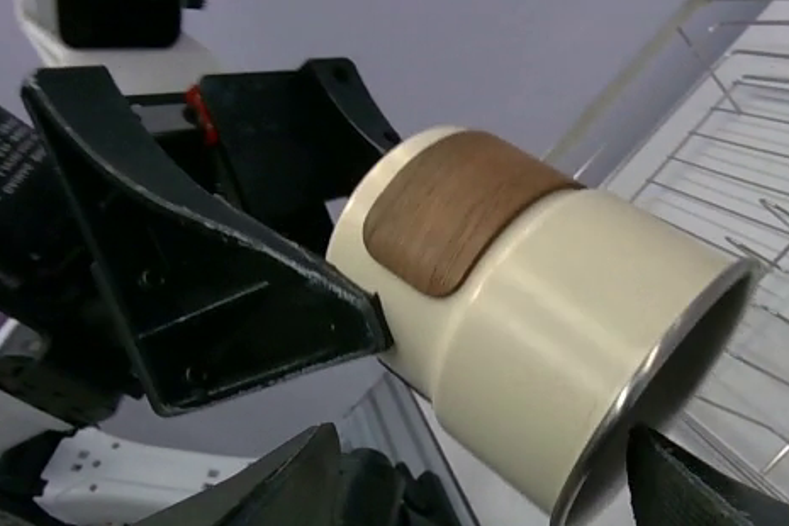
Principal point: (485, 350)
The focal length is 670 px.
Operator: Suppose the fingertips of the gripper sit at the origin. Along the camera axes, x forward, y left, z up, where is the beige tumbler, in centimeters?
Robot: [-1.9, -1.6, 2.4]
